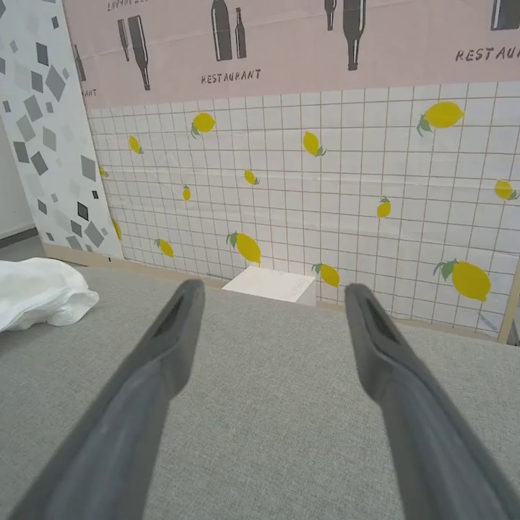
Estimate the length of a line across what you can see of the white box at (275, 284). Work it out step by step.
True size ≈ 23.8 cm
Opposite edges: (235, 276), (315, 292)
Apparent size = √((315 − 235)² + (292 − 276)²) = 82 px
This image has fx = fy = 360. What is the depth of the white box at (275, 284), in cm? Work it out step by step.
Distance = focal length × true size / apparent size = 360 × 23.8 / 82 = 104.5 cm
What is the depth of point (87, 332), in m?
0.42
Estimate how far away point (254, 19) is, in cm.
82.0
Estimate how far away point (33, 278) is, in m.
0.44
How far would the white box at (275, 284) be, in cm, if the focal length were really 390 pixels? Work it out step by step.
Distance = focal length × true size / apparent size = 390 × 23.8 / 82 = 113.2 cm
